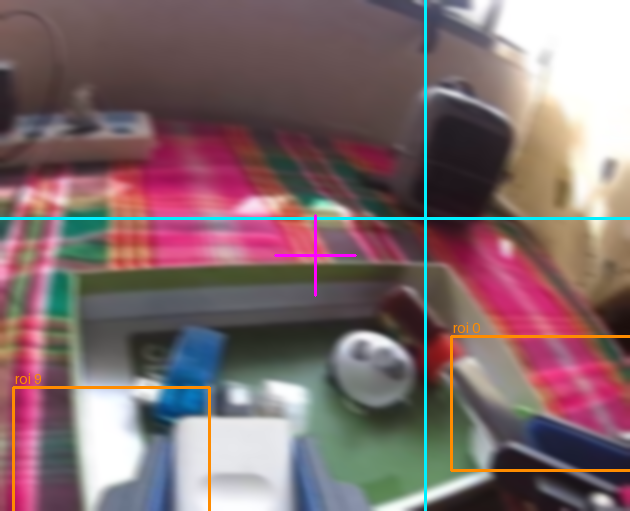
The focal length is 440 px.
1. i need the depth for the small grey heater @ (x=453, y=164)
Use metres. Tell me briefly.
Maybe 0.417 meters.
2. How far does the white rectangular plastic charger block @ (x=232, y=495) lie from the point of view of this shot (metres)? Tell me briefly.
Looks like 0.092 meters.
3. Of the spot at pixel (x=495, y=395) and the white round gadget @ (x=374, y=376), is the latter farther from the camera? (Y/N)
Y
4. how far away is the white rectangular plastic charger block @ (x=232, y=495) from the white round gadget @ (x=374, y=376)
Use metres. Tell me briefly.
Straight line: 0.141 meters.
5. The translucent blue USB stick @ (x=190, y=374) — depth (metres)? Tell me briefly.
Maybe 0.187 meters.
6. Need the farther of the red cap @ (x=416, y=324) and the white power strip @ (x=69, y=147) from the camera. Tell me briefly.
The white power strip is farther.
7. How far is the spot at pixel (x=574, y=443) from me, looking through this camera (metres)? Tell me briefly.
Roughly 0.144 meters from the viewpoint.
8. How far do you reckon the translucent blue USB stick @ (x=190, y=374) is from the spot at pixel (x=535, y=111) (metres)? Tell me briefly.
It's about 0.636 meters.
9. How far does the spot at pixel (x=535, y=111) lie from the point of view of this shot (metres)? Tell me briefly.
0.592 meters.
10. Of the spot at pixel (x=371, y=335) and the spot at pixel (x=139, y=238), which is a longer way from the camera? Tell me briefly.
The spot at pixel (x=139, y=238) is deeper.
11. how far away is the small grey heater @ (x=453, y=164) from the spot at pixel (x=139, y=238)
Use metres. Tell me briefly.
roughly 0.301 meters
